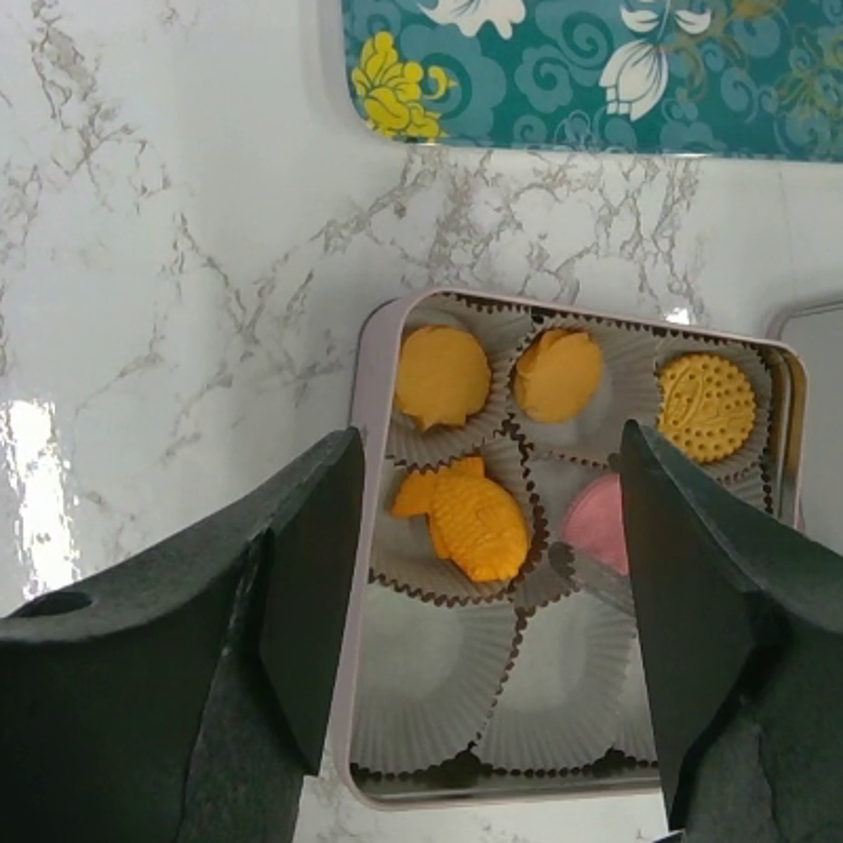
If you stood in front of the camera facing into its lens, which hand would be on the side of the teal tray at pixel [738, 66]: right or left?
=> Left.
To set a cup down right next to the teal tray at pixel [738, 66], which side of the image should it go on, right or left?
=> Right.
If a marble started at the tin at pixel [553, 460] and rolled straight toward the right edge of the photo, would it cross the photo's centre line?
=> No.
